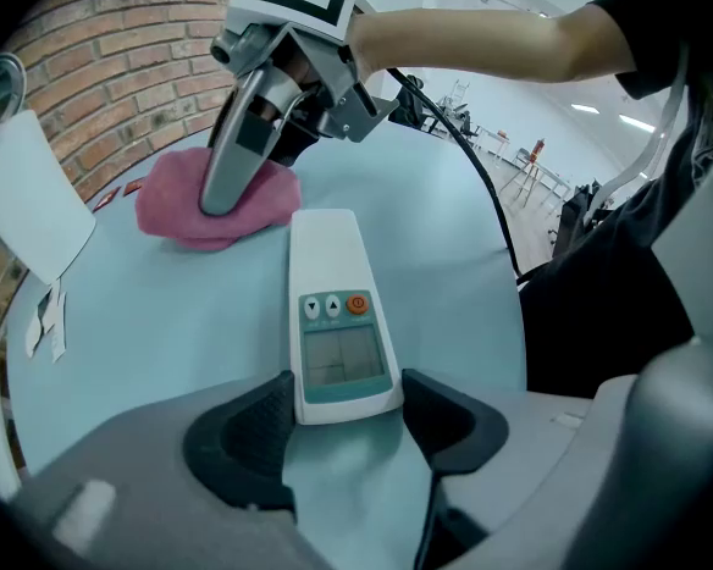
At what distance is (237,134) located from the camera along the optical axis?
7.7cm

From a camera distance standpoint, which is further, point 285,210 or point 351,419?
point 285,210

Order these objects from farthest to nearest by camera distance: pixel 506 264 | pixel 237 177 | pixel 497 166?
1. pixel 497 166
2. pixel 506 264
3. pixel 237 177

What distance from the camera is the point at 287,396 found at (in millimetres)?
72

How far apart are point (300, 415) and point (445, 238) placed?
0.654ft

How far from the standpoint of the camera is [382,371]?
0.090m

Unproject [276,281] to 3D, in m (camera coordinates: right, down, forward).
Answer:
(-0.060, -0.003, 0.130)

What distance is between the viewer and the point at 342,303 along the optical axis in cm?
10.3

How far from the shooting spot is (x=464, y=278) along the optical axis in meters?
0.160

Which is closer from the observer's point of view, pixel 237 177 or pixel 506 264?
pixel 237 177

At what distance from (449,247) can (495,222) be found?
131mm

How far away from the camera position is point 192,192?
0.307 ft

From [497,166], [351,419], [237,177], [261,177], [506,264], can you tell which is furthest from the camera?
[497,166]

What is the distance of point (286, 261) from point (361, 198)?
12.1cm

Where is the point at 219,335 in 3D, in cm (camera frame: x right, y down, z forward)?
(-9.0, 3.4, 10.2)

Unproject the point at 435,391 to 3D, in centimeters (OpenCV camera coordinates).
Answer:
(3.1, 4.1, 6.3)

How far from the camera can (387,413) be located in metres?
0.096

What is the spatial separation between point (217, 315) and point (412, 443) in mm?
149

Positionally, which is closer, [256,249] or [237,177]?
[237,177]

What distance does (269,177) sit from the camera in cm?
12.9

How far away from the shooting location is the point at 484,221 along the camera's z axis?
225 millimetres

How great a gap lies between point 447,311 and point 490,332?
1.73 inches

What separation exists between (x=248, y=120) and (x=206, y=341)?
0.460 feet
